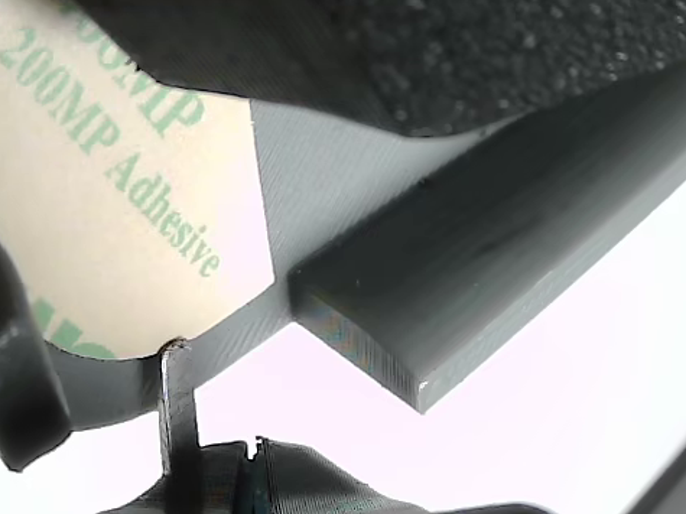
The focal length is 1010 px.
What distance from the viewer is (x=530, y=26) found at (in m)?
0.06

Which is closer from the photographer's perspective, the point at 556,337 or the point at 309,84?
the point at 309,84

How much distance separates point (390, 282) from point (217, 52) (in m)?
0.06

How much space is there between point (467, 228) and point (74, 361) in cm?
5.2

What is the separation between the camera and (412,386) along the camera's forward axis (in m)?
0.11

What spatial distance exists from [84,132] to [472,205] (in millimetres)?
58

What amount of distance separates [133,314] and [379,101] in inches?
1.88

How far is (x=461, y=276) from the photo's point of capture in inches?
4.64

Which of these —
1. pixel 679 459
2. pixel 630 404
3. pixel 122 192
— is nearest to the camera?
pixel 122 192

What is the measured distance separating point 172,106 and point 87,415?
0.04m

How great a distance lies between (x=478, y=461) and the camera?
1.117 feet

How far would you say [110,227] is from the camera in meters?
0.09

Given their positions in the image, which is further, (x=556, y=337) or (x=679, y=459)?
(x=679, y=459)

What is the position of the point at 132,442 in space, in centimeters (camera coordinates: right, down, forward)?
(-4.3, 3.8, 19.7)

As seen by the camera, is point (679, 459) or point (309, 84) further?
point (679, 459)

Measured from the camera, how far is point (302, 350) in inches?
8.82

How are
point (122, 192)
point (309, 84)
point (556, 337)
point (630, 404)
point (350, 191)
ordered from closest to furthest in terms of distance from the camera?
point (309, 84)
point (122, 192)
point (350, 191)
point (556, 337)
point (630, 404)

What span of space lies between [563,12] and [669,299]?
14.93 inches

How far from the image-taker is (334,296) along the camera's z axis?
115 millimetres

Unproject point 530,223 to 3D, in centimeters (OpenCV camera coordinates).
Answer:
(2.4, -0.4, 12.5)

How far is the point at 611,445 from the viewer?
465 millimetres

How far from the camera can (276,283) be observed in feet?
0.38

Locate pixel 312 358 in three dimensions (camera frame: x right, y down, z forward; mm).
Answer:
(-7, 23, 229)
